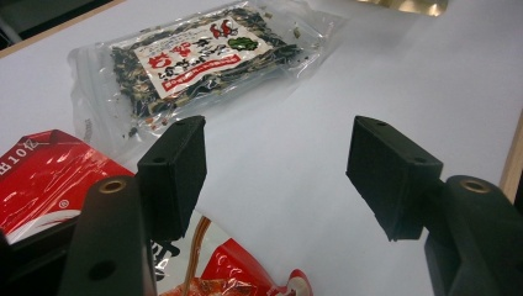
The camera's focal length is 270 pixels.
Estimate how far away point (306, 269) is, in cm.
15.2
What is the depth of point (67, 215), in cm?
16.6
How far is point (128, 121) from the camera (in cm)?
22.2
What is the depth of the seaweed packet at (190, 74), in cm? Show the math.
Physical size ≈ 26.3 cm
Endpoints: (74, 109), (331, 33)
Size in pixels = √((331 − 74)² + (109 − 33)²) = 268 px
Depth = focal length × physical size / size in pixels = 270 × 26.3 / 268 = 26.5 cm
